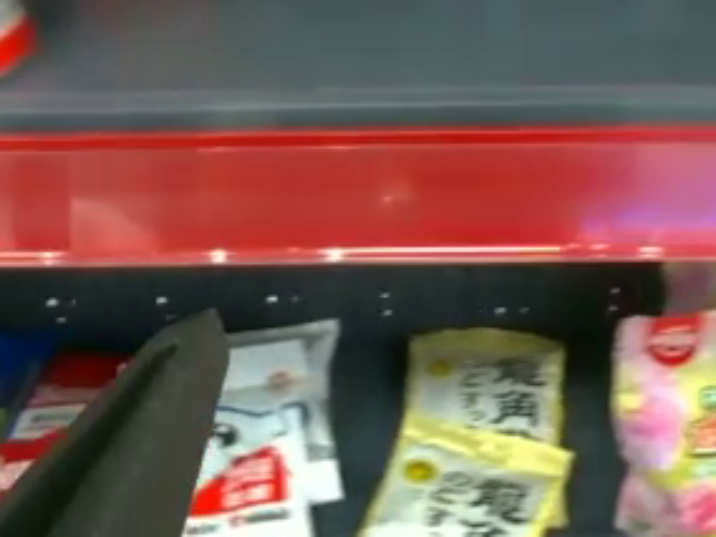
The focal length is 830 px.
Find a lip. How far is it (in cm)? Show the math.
Position in the image: (480, 192)
Opposite edges: (478, 132), (479, 258)
Span in the image = √((479 - 478)² + (258 - 132)²) = 126 px
True span ≈ 3.8 cm
Distance = focal length × true span / span in the image = 830 × 3.8 / 126 = 25.0 cm
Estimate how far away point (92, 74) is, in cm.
25.9
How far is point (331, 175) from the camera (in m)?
0.251
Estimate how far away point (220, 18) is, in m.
0.284
